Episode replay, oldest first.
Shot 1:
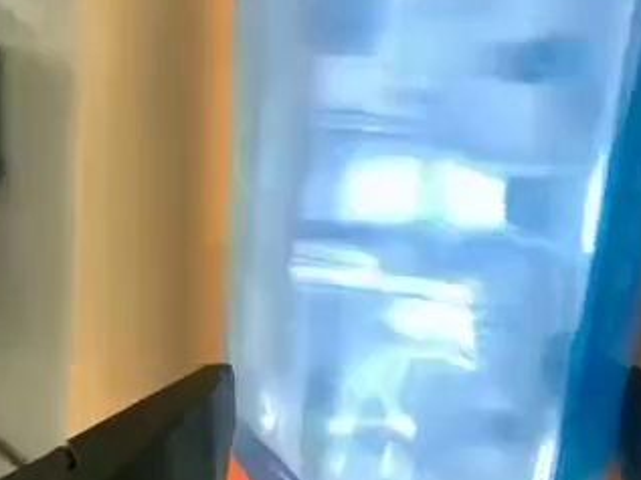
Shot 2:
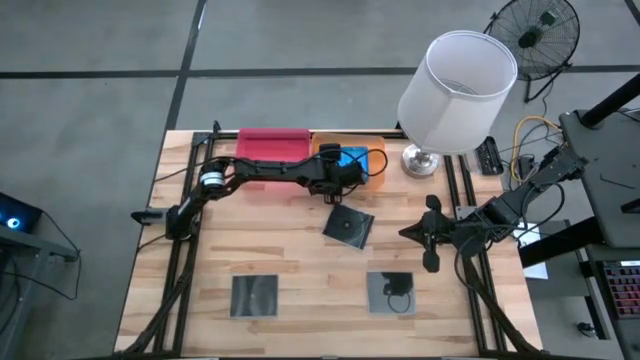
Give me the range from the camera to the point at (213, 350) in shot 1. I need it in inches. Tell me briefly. Roughly 10.5 in.
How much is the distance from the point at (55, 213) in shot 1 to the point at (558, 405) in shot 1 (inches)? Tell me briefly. The distance is about 88.1 in.
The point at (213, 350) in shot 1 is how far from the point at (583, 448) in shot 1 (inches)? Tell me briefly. roughly 7.1 in
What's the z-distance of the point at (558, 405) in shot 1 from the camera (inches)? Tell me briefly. Somewhere near 4.4 in.
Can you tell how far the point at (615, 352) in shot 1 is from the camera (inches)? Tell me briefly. It's 4.3 in away.
